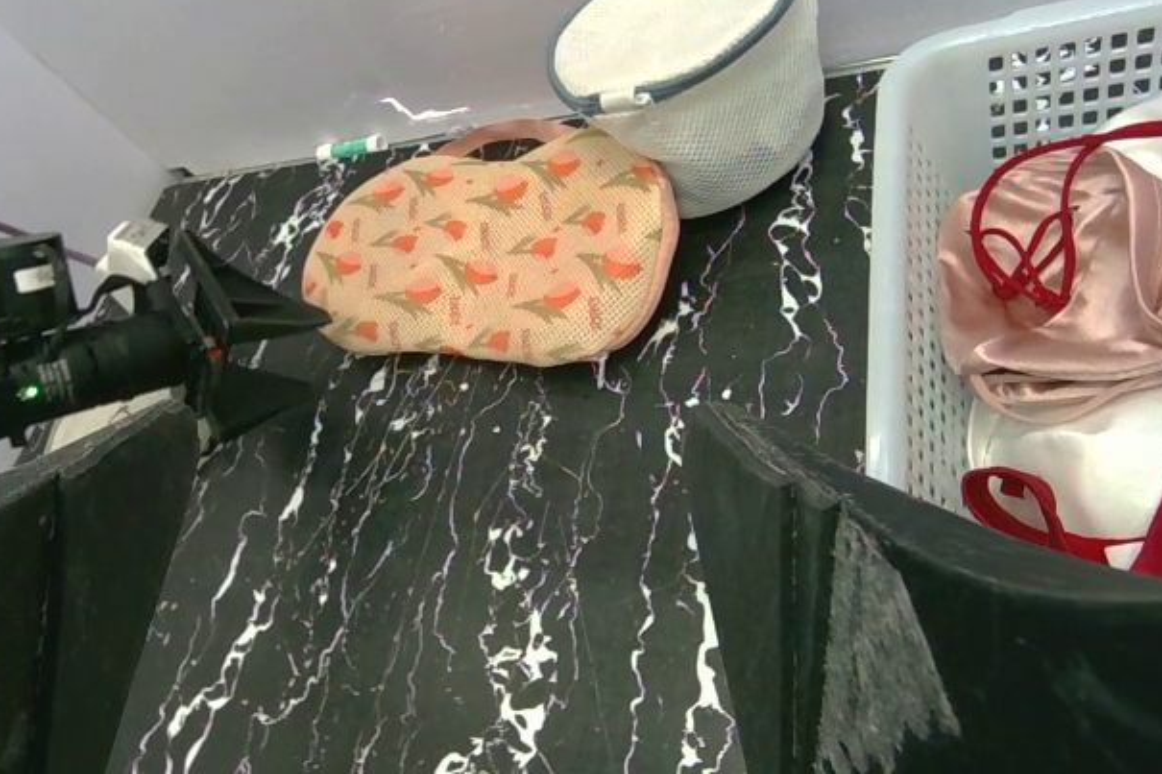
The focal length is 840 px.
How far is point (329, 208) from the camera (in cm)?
79.9
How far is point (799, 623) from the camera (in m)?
0.099
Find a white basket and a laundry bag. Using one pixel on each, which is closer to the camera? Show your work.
White basket: at (1011, 83), depth ≈ 43.2 cm
Laundry bag: at (682, 54), depth ≈ 48.6 cm
Compare the depths: 43.2 < 48.6
Answer: white basket
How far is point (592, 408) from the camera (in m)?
0.539
